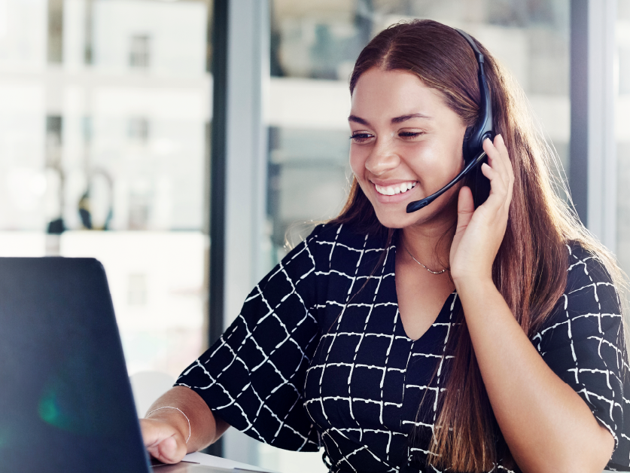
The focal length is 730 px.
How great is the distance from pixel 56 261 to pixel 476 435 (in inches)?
26.3

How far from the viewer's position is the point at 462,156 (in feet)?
3.86

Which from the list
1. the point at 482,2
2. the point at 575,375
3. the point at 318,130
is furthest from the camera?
the point at 318,130

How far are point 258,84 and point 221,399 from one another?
59.8 inches

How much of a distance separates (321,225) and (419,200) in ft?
1.02

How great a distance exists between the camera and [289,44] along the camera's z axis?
8.36 ft

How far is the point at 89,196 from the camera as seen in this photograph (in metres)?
2.73

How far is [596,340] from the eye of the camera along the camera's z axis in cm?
101

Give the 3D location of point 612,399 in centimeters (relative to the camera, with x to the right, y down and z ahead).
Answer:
(39, 22, 97)

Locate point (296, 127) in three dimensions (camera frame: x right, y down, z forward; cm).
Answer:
(-7, -38, 254)

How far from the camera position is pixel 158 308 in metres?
2.73

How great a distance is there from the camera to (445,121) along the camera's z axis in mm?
1159

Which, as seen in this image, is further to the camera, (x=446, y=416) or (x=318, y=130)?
(x=318, y=130)

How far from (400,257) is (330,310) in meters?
0.16

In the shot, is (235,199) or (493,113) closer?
(493,113)

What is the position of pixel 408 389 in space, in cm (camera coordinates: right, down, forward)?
(14, 23, 110)

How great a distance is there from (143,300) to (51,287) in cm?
214

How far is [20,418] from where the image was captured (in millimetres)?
691

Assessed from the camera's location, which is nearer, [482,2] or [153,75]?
[482,2]

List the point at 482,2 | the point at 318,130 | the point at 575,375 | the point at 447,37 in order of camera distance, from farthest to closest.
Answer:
the point at 318,130, the point at 482,2, the point at 447,37, the point at 575,375

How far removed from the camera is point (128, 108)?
2.75 m

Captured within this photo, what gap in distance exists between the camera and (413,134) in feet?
3.80

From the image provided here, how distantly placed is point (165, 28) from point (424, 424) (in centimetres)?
213
